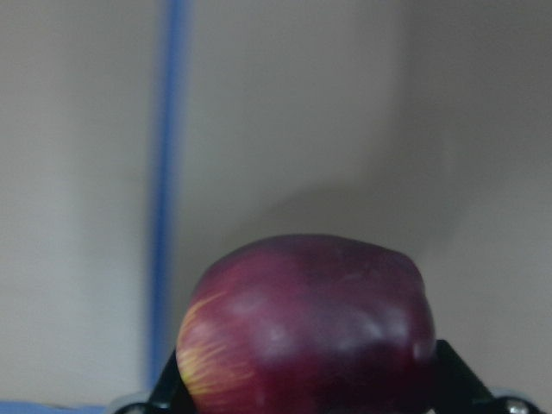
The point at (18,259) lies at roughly 19.7cm from the camera.
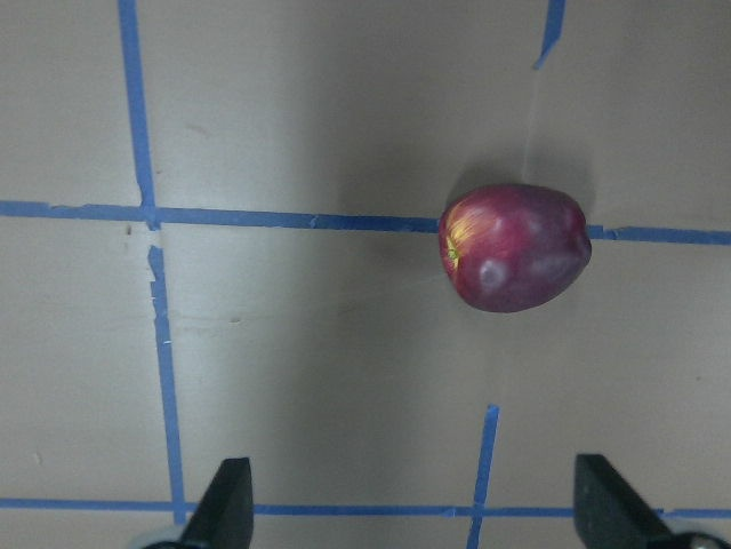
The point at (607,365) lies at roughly 40.2cm from the camera.
